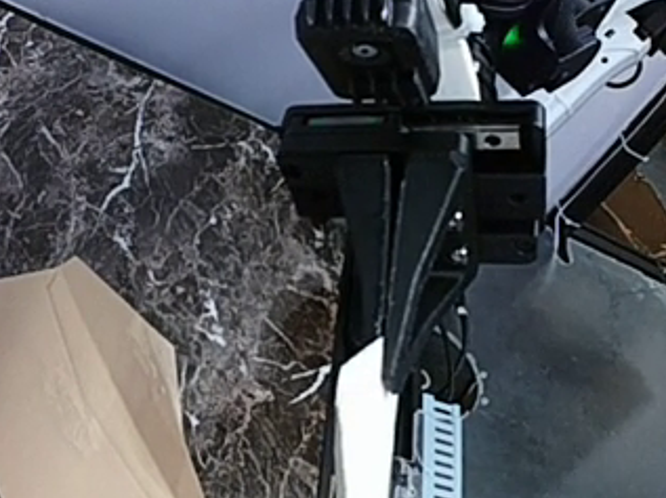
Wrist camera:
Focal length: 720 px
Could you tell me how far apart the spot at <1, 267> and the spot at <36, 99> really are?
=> A straight line from the spot at <1, 267> to the spot at <36, 99> would be 19.6 cm long.
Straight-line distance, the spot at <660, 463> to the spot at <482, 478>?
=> The spot at <660, 463> and the spot at <482, 478> sit about 25.8 cm from each other.
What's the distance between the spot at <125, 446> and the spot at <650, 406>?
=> The straight-line distance between the spot at <125, 446> and the spot at <650, 406> is 59.1 cm.
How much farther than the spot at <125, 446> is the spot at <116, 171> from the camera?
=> The front-to-back separation from the spot at <125, 446> back to the spot at <116, 171> is 16.7 cm.
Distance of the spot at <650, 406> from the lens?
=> From the viewpoint of this photo, the spot at <650, 406> is 76.6 cm away.
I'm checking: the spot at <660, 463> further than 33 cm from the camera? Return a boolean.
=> true
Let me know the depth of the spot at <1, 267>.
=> The range from the camera to the spot at <1, 267> is 50.2 cm.
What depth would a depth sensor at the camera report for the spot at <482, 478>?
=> The spot at <482, 478> lies at roughly 59.3 cm from the camera.
